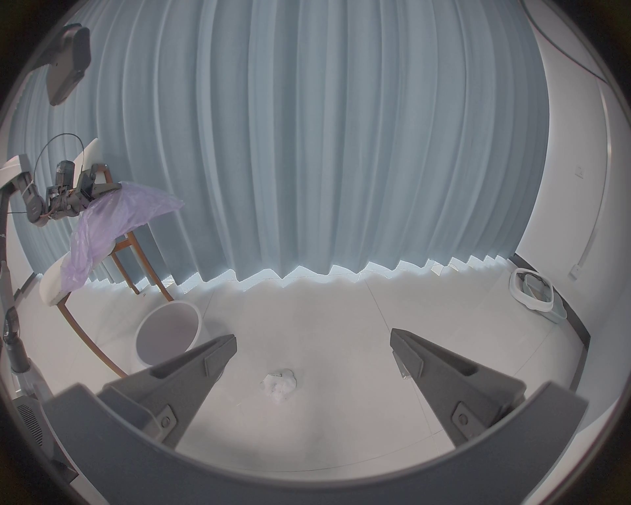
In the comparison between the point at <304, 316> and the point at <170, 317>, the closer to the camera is the point at <170, 317>.
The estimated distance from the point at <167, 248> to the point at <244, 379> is 66.4cm.
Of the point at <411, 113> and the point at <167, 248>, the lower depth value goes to the point at <411, 113>.
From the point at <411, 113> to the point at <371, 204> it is 38.2cm.
